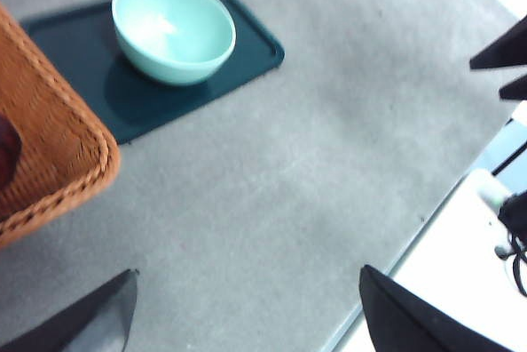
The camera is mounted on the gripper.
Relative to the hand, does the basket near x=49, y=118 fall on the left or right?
Left
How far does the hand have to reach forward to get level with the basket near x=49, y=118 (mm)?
216 mm
